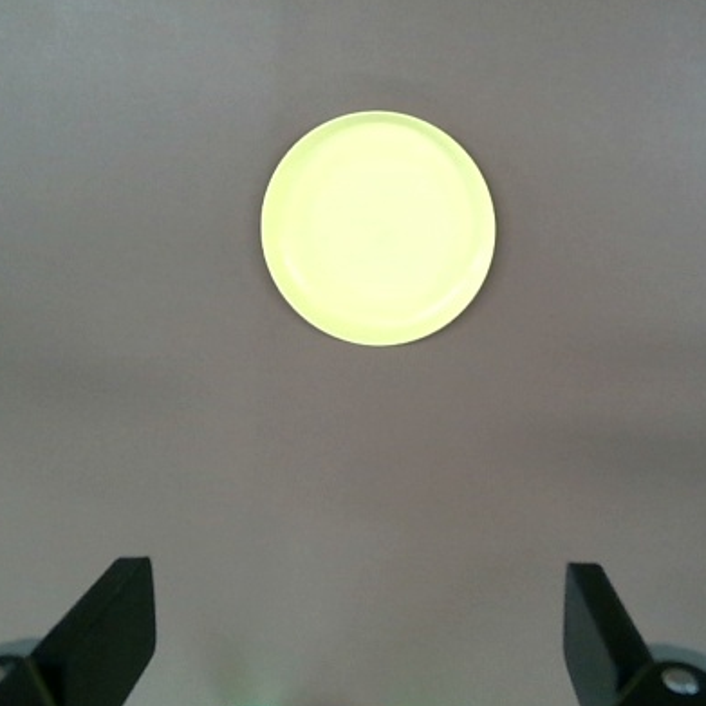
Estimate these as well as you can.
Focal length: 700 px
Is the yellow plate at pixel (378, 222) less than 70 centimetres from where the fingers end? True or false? true
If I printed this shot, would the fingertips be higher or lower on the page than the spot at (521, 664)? higher
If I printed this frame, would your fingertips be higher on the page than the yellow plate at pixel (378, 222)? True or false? false
